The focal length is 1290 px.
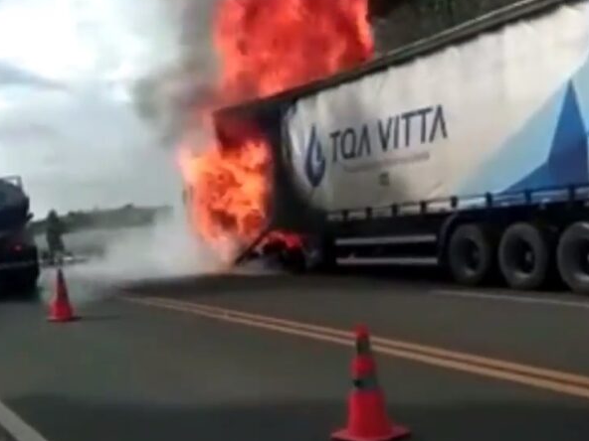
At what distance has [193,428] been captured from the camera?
8.01 metres

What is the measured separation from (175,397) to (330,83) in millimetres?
14224

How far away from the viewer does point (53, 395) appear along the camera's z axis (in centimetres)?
974

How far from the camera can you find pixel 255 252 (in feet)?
86.6

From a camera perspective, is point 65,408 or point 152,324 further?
point 152,324

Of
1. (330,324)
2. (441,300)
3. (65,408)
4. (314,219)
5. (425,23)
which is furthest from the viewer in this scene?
(425,23)

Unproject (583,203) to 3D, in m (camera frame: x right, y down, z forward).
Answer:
(3.70, -0.22, 16.46)

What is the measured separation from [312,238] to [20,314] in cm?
768

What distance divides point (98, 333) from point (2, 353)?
1.64 m

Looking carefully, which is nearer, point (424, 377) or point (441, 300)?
point (424, 377)

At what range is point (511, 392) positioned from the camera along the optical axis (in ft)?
28.4

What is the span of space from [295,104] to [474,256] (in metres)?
6.52

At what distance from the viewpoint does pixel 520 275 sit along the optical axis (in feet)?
58.3

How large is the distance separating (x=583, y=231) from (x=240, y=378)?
759 cm

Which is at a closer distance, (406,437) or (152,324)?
(406,437)

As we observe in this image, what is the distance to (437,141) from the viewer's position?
19.5 metres

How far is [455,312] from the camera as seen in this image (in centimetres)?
1475

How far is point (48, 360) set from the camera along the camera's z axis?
12.1 meters

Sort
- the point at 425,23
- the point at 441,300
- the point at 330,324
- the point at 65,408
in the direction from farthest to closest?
the point at 425,23 → the point at 441,300 → the point at 330,324 → the point at 65,408

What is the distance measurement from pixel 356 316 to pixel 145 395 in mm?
5870

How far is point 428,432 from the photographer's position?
7.46 metres

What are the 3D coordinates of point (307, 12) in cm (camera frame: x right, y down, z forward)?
(27, -421, 2602)

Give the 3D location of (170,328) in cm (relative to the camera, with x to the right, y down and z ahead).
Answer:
(-139, 122, 1456)
